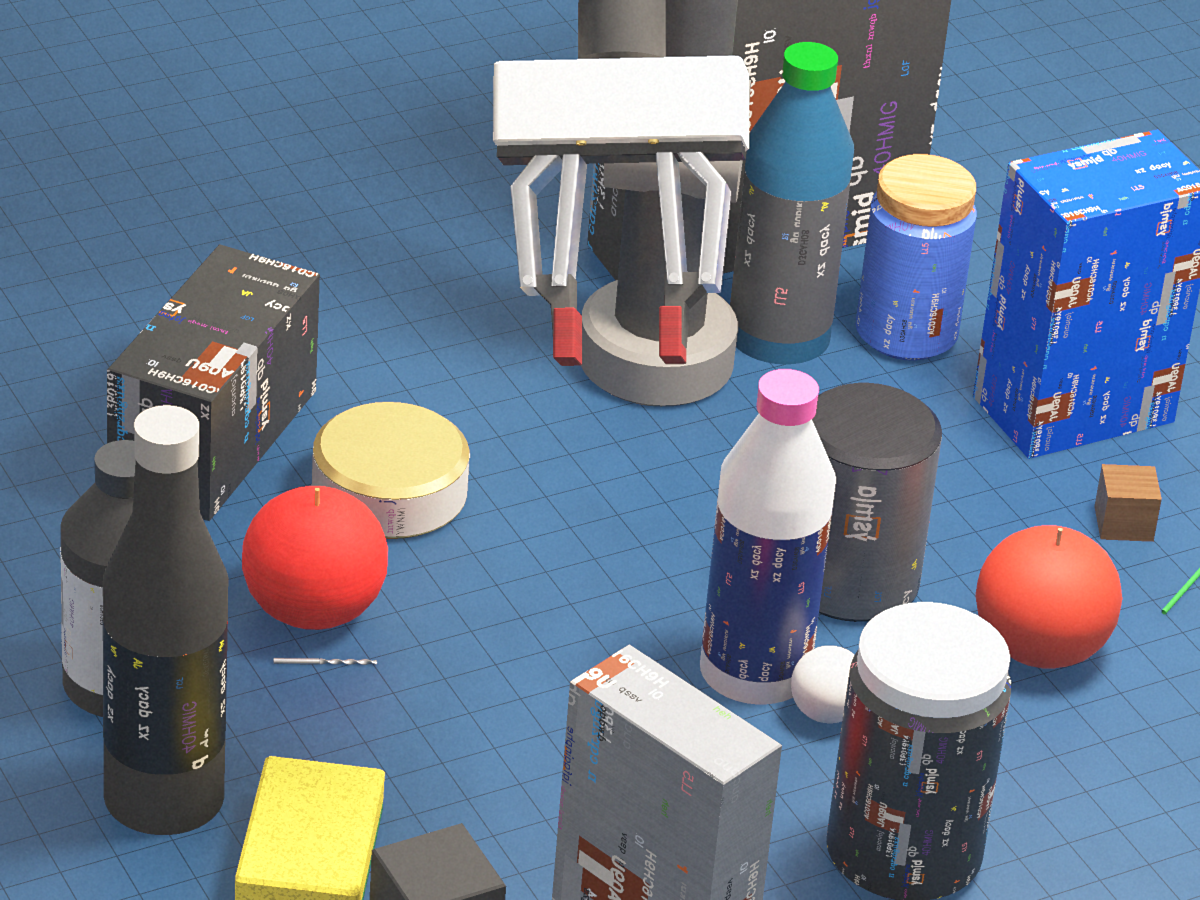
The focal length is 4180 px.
what depth is the jar at (919, 751) at
[m]
Roughly 1.99 metres.
Check which of the ball at (822, 683) and the spot at pixel (324, 266) is farther from the camera.
The spot at pixel (324, 266).
the can at (876, 496) further than 5 metres from cam
(yes/no)
No.
Is the spot at pixel (538, 255) more in the foreground than the spot at pixel (331, 349)? (yes/no)
Yes.
depth from camera for the spot at pixel (880, 17)
[m]
Roughly 2.42 metres.
What distance separates the spot at pixel (331, 349) from the can at (876, 496)? [m]
Roughly 0.38 metres.
How much depth separates the spot at pixel (539, 500) from the spot at pixel (470, 4)? [m]
Roughly 0.41 metres.
Quick one: depth of the spot at pixel (877, 556)? [m]
Roughly 2.20 metres.
